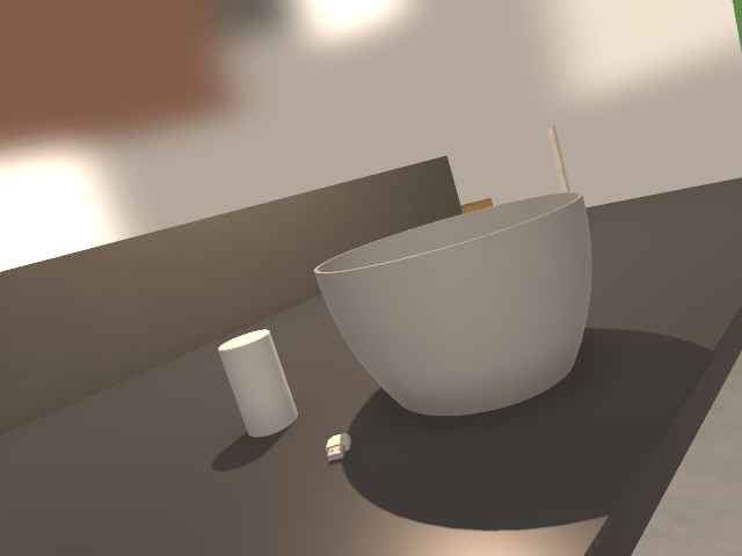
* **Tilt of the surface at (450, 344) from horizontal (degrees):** 76°
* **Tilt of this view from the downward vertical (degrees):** 82°
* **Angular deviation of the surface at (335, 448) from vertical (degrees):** 83°
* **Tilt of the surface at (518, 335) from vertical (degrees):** 15°
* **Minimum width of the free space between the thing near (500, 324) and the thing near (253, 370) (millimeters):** 66 mm
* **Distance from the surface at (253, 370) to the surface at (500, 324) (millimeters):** 232 mm
